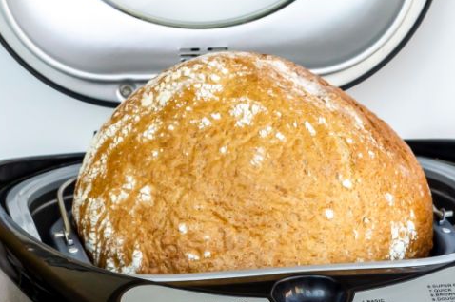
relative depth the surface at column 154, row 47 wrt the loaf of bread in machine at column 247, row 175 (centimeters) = 24
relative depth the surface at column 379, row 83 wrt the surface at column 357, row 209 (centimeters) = 31
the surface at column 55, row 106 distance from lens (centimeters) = 125
